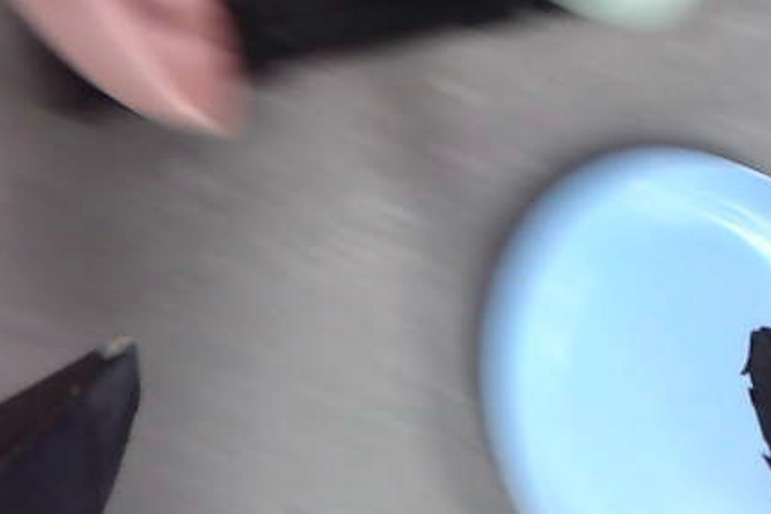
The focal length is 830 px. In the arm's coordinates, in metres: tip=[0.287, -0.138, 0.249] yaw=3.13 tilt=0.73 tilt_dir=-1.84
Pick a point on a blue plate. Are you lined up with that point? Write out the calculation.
Blue plate: pixel (697, 359)
Going straight down, the gripper lands at: (322, 422)
Offset right in the picture ≈ 0.167 m
Offset up in the picture ≈ 0.028 m
Picture right, in the arm's axes = (cos(yaw), sin(yaw)) = (cos(3.13), sin(3.13)) = (-1.000, 0.012)
Picture up, in the arm's axes = (-sin(yaw), cos(yaw)) = (-0.012, -1.000)
Move = offset right × picture right + offset up × picture up = 0.167 × (-1.000, 0.012) + 0.028 × (-0.012, -1.000) = (-0.167, -0.026) m
New position = tip + move = (0.287, -0.138) + (-0.167, -0.026) = (0.120, -0.164) m
Length of the move = √((-0.167)² + (-0.026)²) = 0.169 m
Lined up (within 0.02 m)? 0.169 ≥ 0.02, so no
